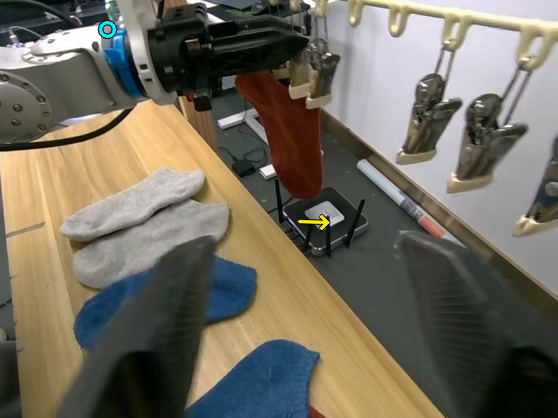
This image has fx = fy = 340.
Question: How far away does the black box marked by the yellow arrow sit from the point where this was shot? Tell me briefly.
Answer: Estimated at 104.7 centimetres.

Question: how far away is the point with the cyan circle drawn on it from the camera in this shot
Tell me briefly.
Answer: The camera is 23.3 centimetres from the point with the cyan circle drawn on it.

